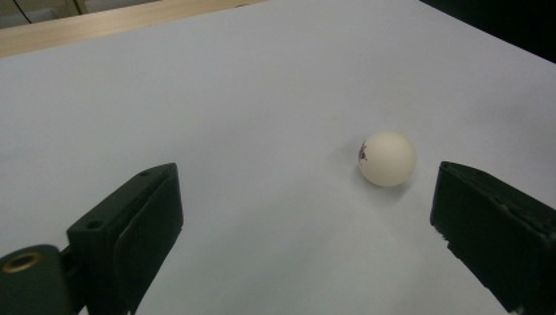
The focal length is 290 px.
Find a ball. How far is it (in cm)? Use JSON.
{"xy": [387, 158], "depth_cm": 19.1}
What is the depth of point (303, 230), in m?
0.187
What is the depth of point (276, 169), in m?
0.215
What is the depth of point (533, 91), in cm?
32.4
